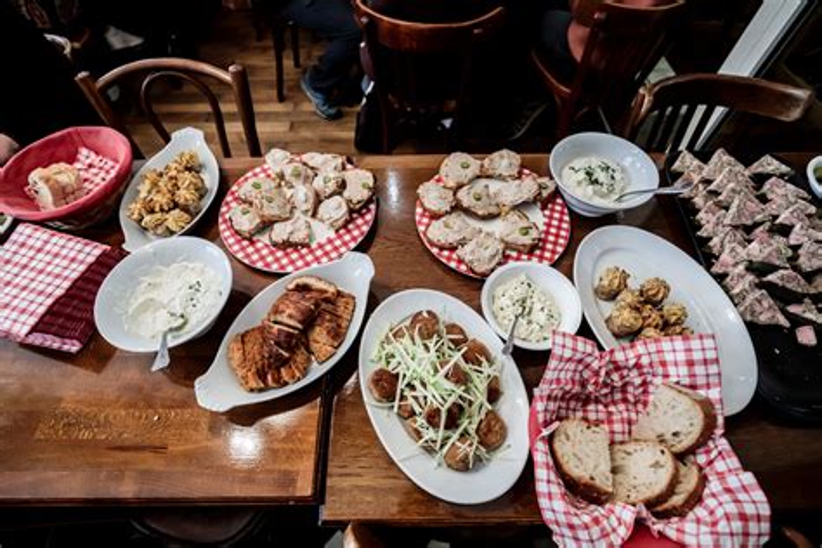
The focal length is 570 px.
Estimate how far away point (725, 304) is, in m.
0.80
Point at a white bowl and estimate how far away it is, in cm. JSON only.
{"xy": [143, 267], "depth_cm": 78.9}
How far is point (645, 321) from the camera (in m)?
0.78
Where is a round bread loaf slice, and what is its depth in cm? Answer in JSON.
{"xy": [583, 458], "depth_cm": 65.8}
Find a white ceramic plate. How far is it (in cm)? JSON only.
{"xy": [406, 446], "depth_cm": 68.4}
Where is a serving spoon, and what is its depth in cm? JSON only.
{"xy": [659, 191], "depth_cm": 87.9}
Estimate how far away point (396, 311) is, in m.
0.78
